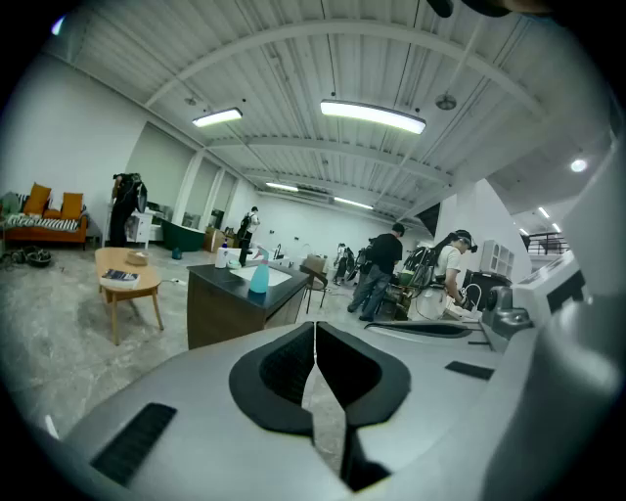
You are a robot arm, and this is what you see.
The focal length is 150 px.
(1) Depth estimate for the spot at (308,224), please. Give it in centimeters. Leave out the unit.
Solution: 500.0
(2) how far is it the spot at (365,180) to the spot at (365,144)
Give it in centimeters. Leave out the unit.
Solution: 130.8
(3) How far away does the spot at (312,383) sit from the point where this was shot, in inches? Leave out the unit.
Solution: 36.2
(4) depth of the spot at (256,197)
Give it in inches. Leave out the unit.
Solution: 209.6
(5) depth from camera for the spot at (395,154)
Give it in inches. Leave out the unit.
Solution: 80.6
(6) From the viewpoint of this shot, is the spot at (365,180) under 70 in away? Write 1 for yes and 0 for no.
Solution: 0
